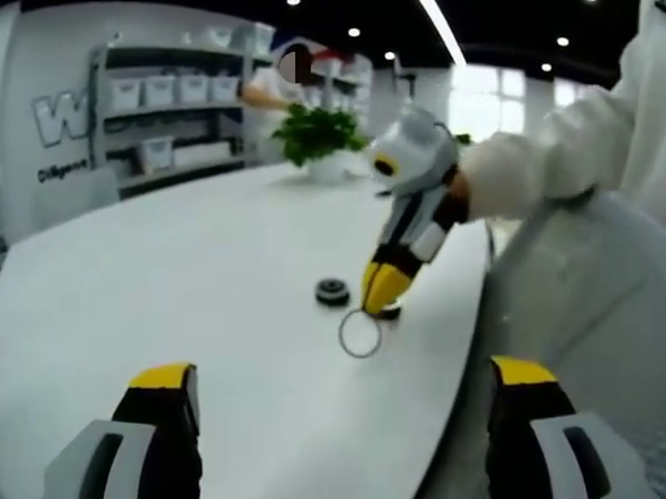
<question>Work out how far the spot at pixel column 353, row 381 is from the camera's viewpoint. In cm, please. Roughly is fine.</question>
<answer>23</answer>
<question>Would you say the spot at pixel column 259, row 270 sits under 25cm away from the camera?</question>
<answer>Nope.</answer>
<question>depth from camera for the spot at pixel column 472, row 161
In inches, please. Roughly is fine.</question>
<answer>10</answer>
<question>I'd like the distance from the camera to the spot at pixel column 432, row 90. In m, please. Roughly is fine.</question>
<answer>4.46</answer>
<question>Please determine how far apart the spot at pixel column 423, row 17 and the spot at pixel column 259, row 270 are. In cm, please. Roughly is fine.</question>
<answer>467</answer>
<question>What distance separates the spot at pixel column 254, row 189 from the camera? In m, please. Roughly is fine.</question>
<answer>0.94</answer>
